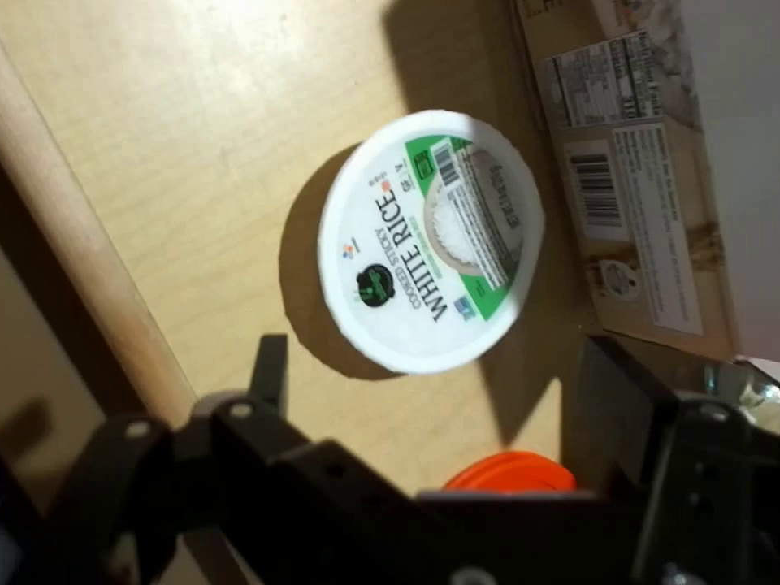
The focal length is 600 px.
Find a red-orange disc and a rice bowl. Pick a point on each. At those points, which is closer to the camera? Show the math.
Red-orange disc: at (512, 472), depth ~ 38.9 cm
Rice bowl: at (415, 244), depth ~ 32.0 cm
Depths: 32.0 < 38.9
Closer: rice bowl
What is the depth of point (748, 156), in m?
0.244
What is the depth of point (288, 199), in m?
0.311
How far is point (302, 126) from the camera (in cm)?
30.5
